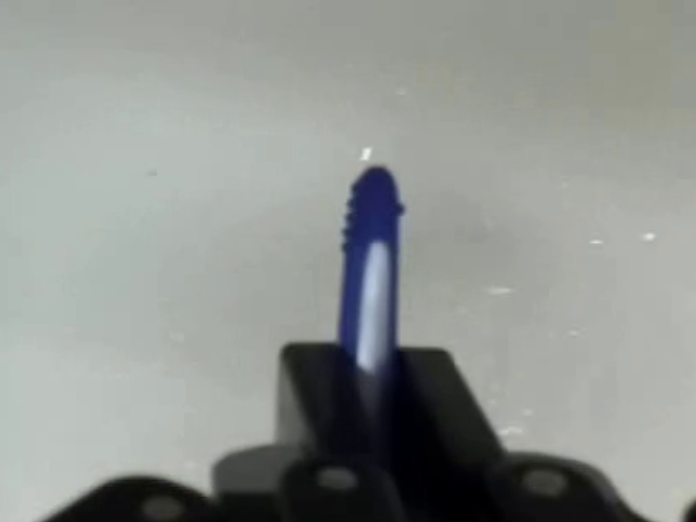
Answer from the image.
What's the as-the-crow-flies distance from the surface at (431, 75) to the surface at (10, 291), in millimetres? 94
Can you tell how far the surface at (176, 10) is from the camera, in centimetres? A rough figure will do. 24
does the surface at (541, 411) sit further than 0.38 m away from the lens nope
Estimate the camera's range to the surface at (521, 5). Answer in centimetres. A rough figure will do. 25
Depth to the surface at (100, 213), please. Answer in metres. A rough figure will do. 0.24
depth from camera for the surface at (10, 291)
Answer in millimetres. 245
